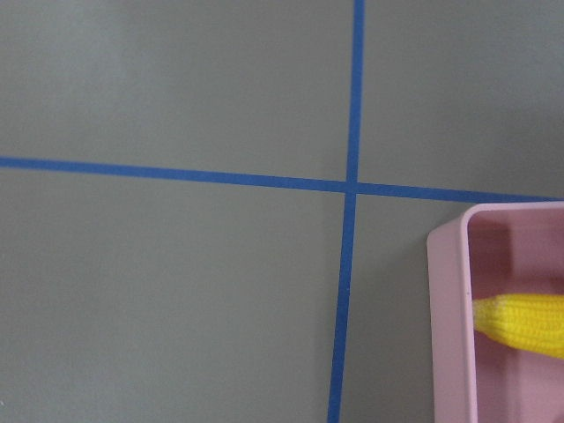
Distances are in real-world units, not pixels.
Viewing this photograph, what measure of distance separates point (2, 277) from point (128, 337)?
0.127 m

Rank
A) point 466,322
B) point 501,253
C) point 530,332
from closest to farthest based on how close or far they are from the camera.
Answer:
1. point 466,322
2. point 530,332
3. point 501,253

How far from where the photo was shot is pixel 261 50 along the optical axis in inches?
14.64

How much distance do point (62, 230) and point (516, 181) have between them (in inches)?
15.76

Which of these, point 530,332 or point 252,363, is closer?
point 530,332

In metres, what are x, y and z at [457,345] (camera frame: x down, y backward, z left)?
(0.086, -0.267, -0.114)

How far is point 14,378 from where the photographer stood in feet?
1.161

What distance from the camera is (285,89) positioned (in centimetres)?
36.8

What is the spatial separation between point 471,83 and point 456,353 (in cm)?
23.2

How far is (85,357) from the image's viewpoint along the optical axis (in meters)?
0.354

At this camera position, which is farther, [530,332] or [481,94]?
[481,94]

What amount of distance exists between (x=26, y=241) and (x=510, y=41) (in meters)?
0.466

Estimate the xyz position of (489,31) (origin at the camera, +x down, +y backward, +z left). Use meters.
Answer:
(-0.163, -0.364, -0.184)

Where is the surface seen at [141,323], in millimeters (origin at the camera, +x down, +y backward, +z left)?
(95, -355, 122)

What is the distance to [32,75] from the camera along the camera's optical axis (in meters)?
0.380

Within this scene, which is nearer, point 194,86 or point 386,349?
point 386,349

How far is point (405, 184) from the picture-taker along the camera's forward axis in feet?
1.167

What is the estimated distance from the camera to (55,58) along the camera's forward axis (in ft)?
1.249

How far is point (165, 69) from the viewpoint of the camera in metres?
0.374

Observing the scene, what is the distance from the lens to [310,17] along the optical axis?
1.222 feet

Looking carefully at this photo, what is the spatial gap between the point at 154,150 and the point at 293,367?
0.741 ft

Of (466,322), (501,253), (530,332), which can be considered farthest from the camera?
(501,253)

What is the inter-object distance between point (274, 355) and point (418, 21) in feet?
1.052
